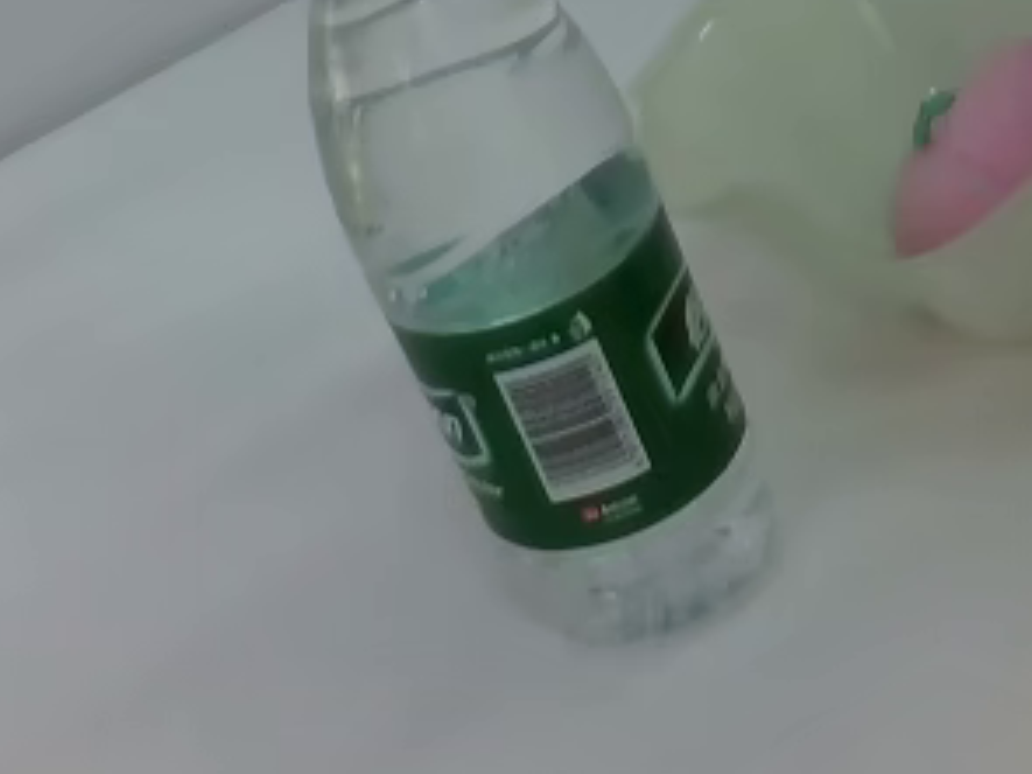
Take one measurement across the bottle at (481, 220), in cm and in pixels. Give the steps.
Real size ≈ 5.7 cm
Opposite edges: (363, 268), (640, 157)
Apparent size = √((640 − 363)² + (268 − 157)²) = 298 px
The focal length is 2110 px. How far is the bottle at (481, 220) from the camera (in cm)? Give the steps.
Depth = focal length × real size ÷ apparent size = 2110 × 5.7 ÷ 298 = 40.4 cm
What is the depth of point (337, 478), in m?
0.536
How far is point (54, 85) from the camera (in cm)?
90.4
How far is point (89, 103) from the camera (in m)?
0.911
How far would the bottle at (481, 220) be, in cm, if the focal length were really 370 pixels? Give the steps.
Depth = focal length × real size ÷ apparent size = 370 × 5.7 ÷ 298 = 7.1 cm
